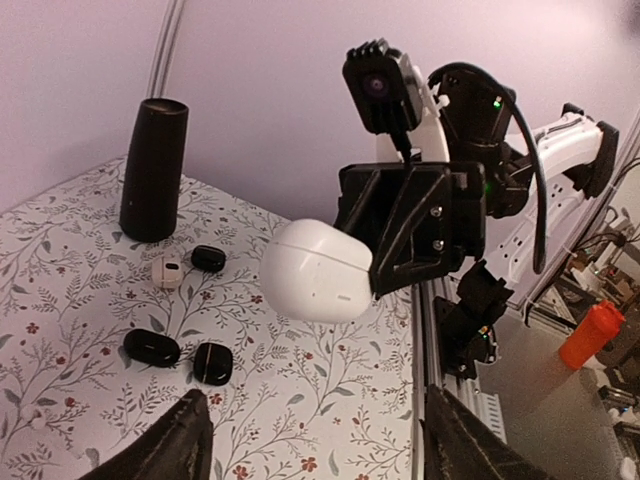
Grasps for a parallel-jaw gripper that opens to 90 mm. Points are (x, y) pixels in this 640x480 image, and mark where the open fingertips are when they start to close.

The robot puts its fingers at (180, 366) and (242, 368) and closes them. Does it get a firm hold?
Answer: Yes

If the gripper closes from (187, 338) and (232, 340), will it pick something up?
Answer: No

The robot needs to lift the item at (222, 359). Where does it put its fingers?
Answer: [[184, 364], [240, 371]]

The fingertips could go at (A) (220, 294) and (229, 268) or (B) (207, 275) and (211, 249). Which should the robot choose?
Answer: B

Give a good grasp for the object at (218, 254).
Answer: [[186, 251], [232, 267]]

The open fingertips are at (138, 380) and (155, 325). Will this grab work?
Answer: Yes

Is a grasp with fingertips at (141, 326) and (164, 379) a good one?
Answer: Yes

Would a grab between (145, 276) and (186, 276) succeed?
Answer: Yes

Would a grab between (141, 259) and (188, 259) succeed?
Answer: No

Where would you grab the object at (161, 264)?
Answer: [[144, 274], [188, 279]]

